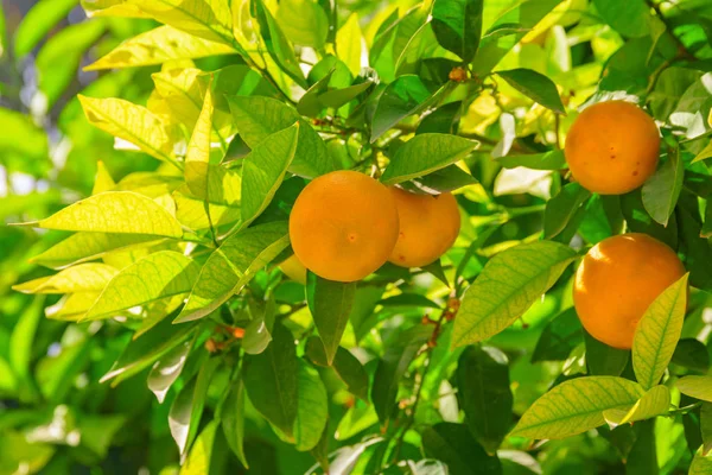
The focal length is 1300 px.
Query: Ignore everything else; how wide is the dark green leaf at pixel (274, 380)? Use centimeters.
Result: 3.5 cm.
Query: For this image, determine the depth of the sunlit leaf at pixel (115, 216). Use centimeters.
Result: 80.4 cm.
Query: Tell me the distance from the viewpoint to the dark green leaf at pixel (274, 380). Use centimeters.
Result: 86.5 cm.
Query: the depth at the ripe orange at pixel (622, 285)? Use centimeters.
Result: 79.6 cm.
